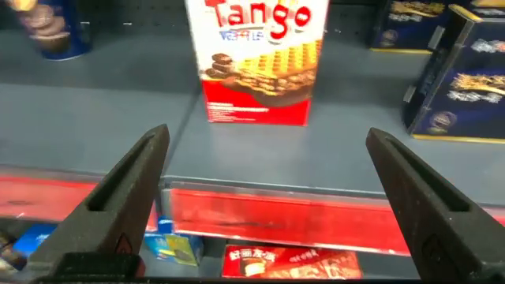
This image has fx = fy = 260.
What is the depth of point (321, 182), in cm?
21.2
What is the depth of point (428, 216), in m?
0.08
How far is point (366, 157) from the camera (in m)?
0.23
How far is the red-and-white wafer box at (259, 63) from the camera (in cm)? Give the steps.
Real span ≈ 10.2 cm
Endpoints: (196, 63), (318, 63)
Span in pixels = 318 - 196 = 122 px
Distance from the camera = focal length * real span / span in pixels = 260 * 10.2 / 122 = 21.7 cm
